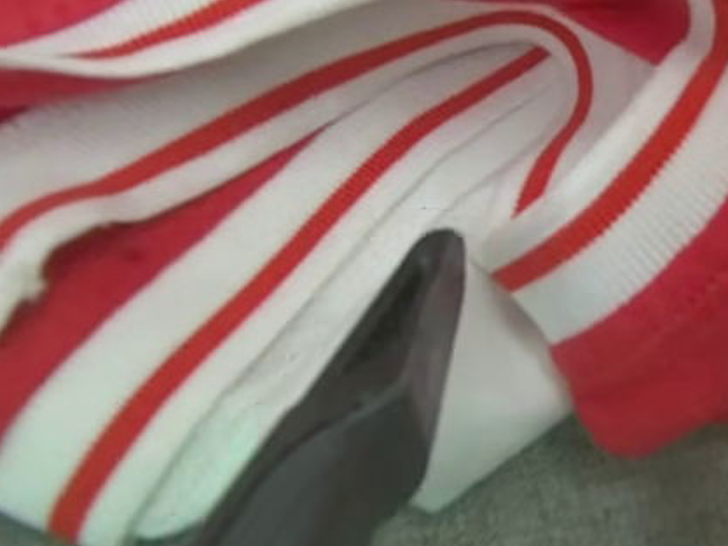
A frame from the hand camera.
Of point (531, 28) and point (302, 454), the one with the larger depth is point (531, 28).
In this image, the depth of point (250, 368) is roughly 113 millimeters.
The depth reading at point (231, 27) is 108 millimeters.
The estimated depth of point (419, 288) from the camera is 99 millimeters.
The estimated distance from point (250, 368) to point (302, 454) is 32 millimeters.
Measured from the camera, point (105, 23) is 111 millimeters away.
